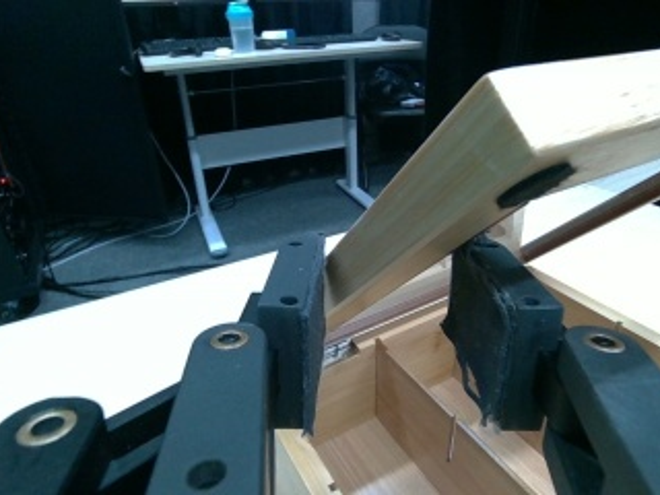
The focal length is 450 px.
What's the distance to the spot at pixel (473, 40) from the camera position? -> 52.4 in
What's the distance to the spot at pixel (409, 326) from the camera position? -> 11.1 in
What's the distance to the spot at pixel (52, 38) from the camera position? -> 64.0 in
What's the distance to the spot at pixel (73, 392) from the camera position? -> 13.8 in
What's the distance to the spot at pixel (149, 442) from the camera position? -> 2.6 in
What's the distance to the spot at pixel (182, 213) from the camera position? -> 87.1 in
